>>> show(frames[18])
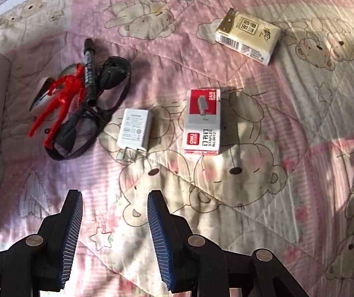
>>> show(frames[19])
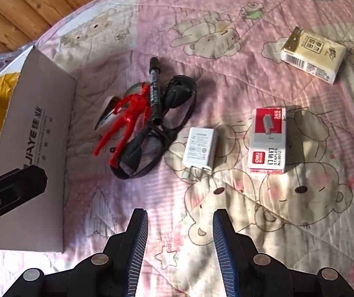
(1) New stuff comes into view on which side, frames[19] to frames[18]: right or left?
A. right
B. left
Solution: A
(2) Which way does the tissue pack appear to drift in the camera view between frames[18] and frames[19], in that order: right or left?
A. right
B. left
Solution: A
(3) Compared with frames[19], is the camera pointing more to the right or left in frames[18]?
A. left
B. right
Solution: B
